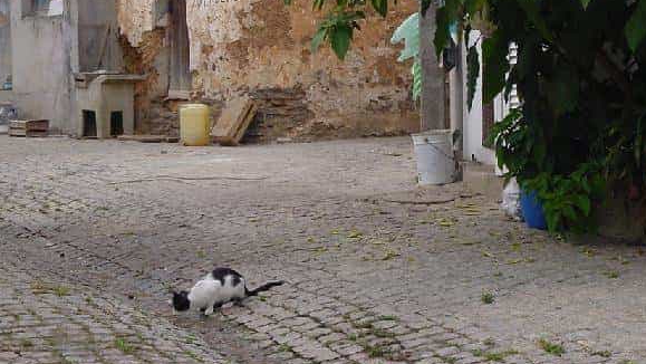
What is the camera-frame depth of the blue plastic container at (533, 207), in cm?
857.0
